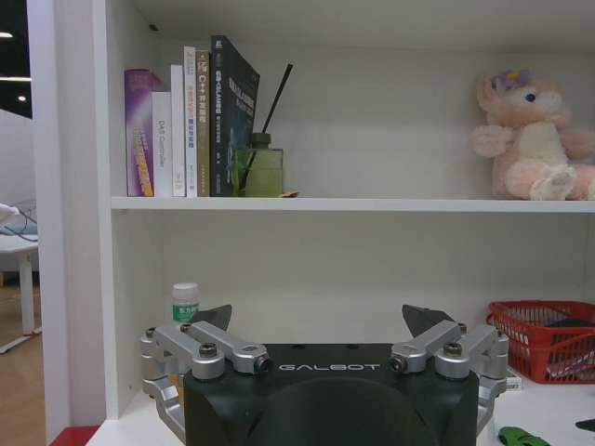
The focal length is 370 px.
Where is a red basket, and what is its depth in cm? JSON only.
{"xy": [548, 355], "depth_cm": 66.6}
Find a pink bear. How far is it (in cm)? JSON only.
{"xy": [530, 150], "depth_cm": 69.1}
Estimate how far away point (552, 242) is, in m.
0.84
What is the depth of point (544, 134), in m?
0.69
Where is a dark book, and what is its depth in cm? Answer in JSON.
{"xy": [234, 78], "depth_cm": 63.2}
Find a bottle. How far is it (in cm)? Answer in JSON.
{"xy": [184, 293], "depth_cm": 58.1}
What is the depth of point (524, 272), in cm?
83.7
